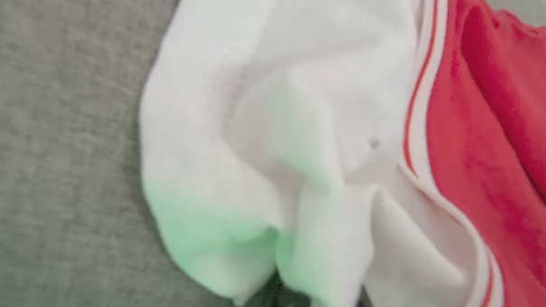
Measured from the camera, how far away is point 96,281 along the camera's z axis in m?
0.08

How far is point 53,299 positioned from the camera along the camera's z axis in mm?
79

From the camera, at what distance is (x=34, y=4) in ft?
0.28

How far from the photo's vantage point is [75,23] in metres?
0.09

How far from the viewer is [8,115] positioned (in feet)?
0.26

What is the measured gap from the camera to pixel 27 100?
8.1 centimetres

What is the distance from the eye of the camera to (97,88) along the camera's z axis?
9.1 centimetres
